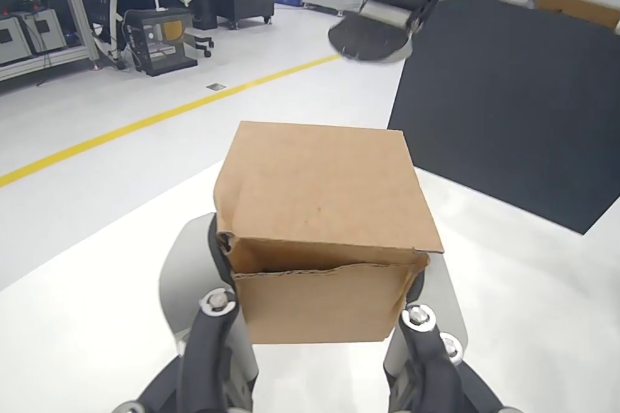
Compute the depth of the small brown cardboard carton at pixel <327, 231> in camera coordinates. Maybe 101mm.
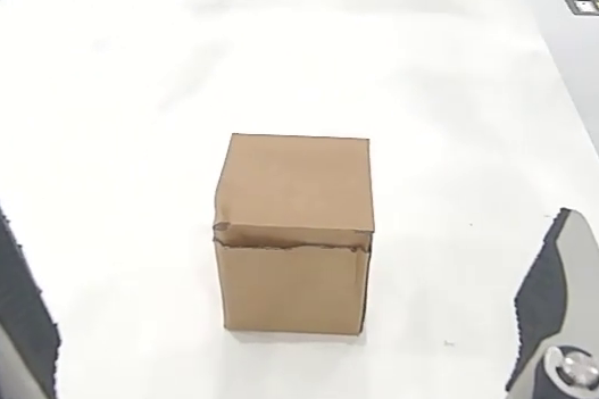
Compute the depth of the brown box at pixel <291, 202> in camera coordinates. Maybe 265mm.
